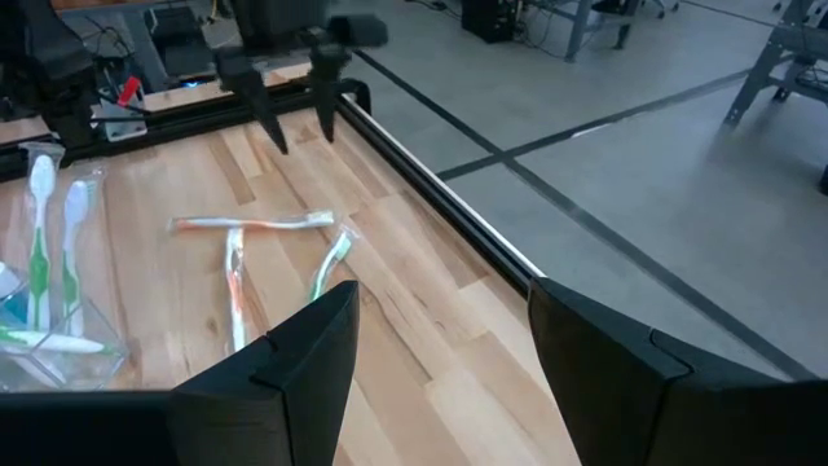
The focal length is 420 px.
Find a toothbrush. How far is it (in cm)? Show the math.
Position in the image: (42, 179)
Endpoints: (40, 329), (42, 155)
Size in pixels = √((42 − 40)² + (329 − 155)²) = 174 px
Physical size ≈ 13.4 cm
Depth = focal length × physical size / size in pixels = 420 × 13.4 / 174 = 32.3 cm
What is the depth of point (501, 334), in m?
0.394
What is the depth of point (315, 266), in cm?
45.3
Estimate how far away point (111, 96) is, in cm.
63.3
